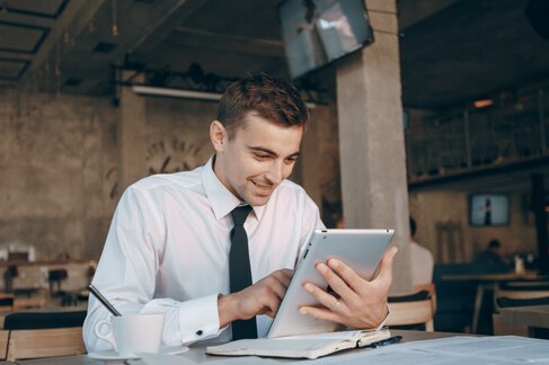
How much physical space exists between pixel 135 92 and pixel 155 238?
30.1ft

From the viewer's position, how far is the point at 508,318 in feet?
6.79

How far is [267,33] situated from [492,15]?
11.5ft

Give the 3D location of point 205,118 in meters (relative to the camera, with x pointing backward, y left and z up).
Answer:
(-14.17, 1.51, 1.40)

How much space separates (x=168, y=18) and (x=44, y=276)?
15.8 ft

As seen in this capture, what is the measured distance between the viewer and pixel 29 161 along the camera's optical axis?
41.5 feet

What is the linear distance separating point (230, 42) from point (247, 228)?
938 cm

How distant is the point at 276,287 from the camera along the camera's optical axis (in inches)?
55.1

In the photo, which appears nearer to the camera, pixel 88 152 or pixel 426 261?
pixel 426 261

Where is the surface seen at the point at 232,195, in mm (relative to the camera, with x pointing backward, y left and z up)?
(-1855, 120, -37)

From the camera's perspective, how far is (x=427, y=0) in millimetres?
9323

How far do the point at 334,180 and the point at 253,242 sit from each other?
13481 mm

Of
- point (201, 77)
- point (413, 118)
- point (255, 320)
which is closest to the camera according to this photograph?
point (255, 320)

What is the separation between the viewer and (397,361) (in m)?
1.07

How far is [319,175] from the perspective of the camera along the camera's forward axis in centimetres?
1512

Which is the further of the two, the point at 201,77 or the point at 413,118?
the point at 413,118

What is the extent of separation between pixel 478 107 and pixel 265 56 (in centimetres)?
518

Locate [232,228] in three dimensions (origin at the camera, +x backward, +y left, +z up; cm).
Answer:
(-182, 12, -13)

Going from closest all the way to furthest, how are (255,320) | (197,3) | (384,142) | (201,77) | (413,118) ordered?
(255,320), (384,142), (197,3), (201,77), (413,118)

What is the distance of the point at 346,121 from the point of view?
207 inches

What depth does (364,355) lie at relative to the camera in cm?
115

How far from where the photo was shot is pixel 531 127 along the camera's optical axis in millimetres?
13202
